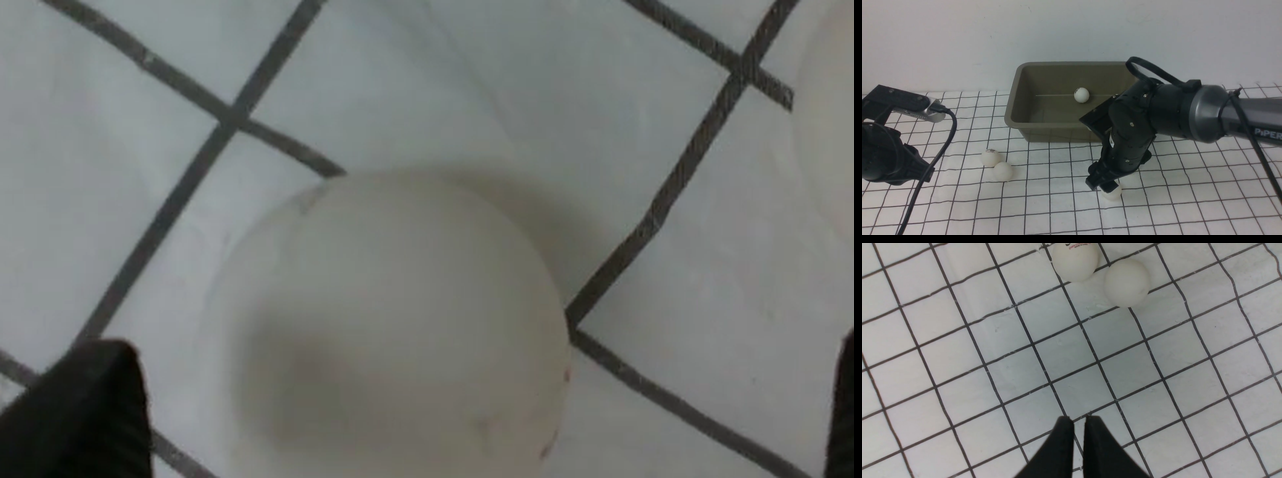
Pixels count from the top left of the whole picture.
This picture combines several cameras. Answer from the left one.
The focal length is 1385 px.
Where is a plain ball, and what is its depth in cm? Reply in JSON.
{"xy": [387, 358], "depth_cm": 14.4}
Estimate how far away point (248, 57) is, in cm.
16.2
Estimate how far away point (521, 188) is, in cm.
16.7
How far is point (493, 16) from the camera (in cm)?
16.4
